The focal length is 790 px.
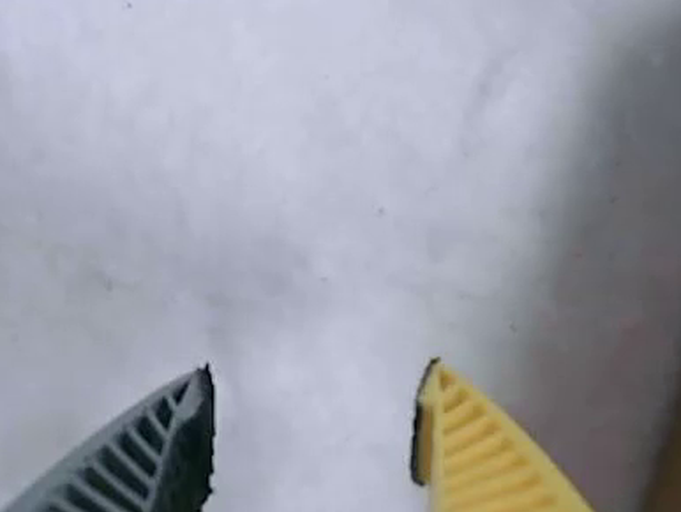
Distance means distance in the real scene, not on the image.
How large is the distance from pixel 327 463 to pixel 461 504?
5.2cm

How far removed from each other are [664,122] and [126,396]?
0.115 metres

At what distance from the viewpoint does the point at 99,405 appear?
149 mm

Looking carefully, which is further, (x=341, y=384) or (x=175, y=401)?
(x=341, y=384)

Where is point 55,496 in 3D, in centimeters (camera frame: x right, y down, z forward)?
(-3.4, 2.9, 9.2)

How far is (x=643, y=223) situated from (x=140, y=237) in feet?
0.314

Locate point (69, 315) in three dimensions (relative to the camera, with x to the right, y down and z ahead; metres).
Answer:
(-0.052, 0.011, 0.149)

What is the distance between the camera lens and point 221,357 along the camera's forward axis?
15.1 cm

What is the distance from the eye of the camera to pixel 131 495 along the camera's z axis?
98 mm

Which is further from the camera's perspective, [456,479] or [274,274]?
[274,274]

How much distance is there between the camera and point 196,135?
15.2 centimetres

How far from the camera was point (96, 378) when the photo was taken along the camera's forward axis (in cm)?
15.0

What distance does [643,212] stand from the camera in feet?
0.515

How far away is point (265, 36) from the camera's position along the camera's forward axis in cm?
15.3

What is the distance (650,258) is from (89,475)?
0.363 ft

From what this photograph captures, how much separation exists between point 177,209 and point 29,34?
4.4cm

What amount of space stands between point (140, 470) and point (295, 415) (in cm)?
5.2

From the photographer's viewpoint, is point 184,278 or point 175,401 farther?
point 184,278

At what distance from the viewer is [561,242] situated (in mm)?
156

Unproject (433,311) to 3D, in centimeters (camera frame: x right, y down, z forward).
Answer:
(1.8, 1.1, 15.4)

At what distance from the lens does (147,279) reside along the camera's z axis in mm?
151
